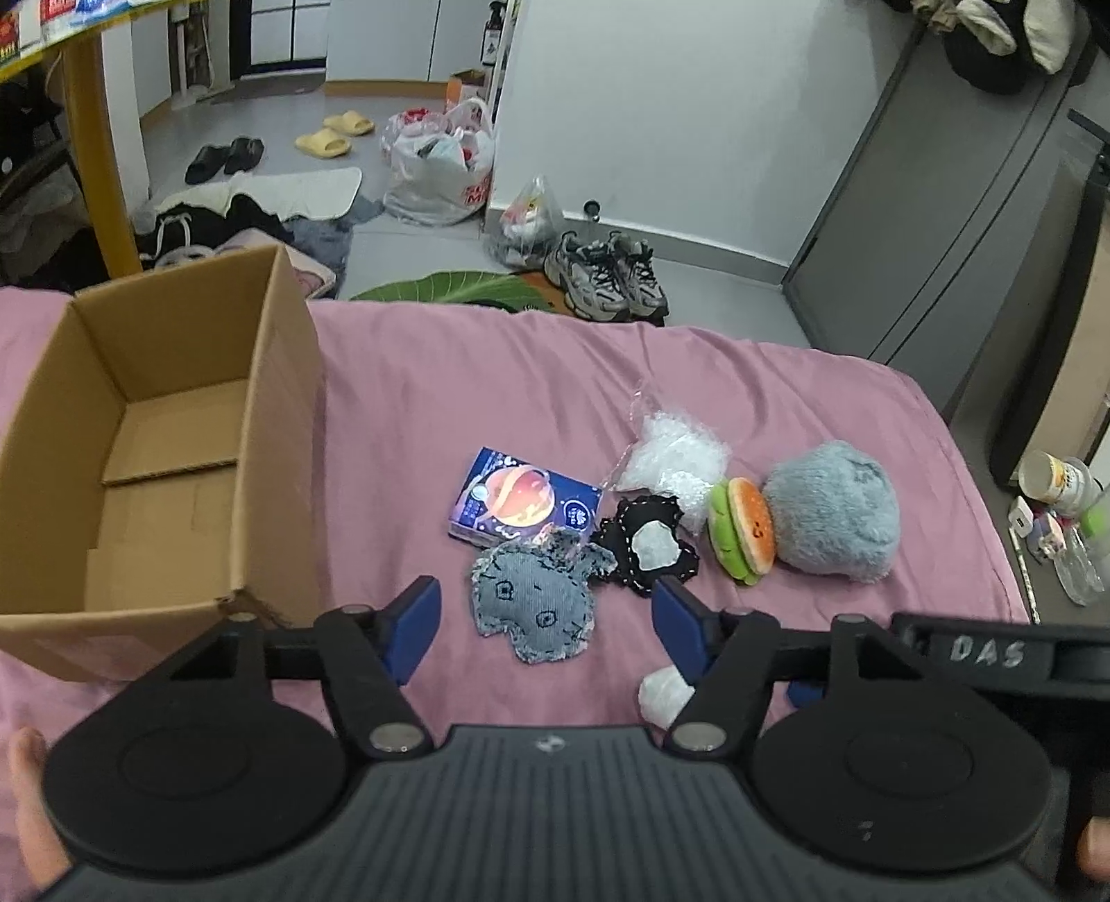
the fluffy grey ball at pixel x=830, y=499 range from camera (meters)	0.254
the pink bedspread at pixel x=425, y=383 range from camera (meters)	0.322
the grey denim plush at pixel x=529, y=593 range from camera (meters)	0.238
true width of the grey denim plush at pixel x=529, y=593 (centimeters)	6.2
